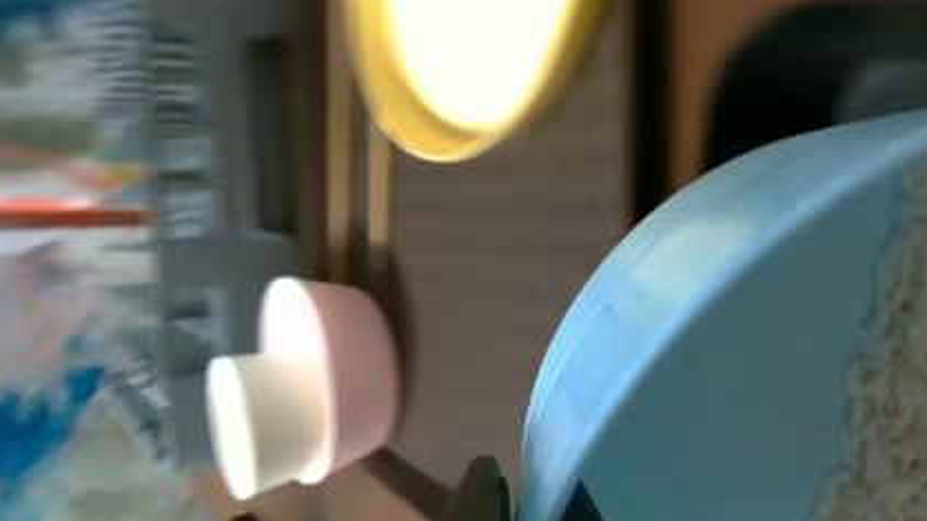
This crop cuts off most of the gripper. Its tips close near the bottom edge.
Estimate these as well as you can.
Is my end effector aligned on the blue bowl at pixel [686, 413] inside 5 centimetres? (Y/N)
Y
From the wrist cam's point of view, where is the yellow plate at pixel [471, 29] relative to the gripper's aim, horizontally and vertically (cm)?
1.7 centimetres to the left, 2.9 centimetres up
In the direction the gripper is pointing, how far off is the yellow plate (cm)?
25.5 centimetres
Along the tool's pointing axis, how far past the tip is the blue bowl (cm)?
1.5 centimetres
